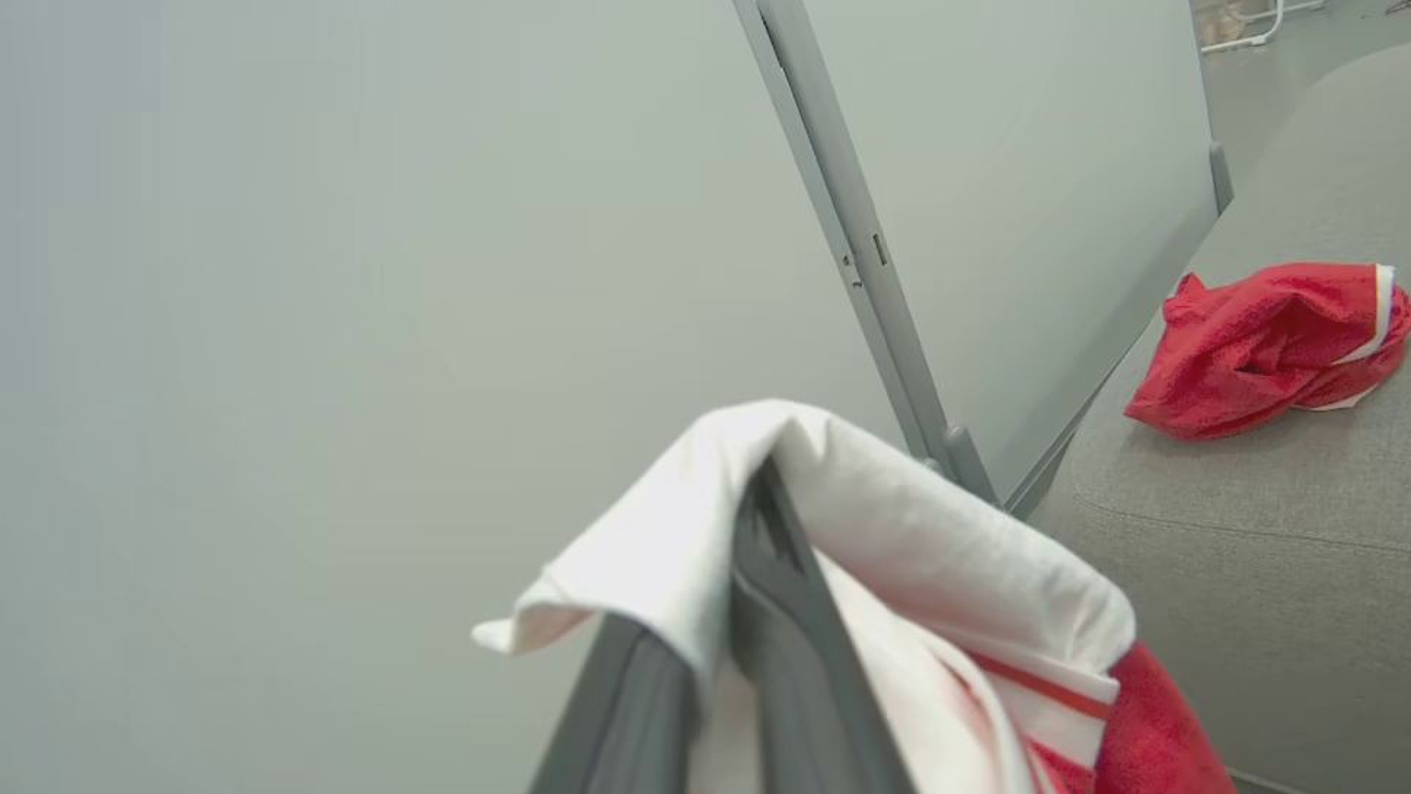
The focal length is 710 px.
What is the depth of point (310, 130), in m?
0.430
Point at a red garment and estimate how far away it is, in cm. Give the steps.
Location: (1286, 338)
Edge pixels: (1261, 269), (1277, 414)
Size in pixels = √((1277 − 1261)² + (414 − 269)²) = 146 px
Real size ≈ 9.6 cm
Depth = focal length × real size / size in pixels = 710 × 9.6 / 146 = 46.7 cm
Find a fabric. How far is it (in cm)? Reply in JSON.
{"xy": [1370, 554], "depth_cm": 40.5}
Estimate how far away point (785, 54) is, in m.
0.683
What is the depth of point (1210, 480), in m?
0.487
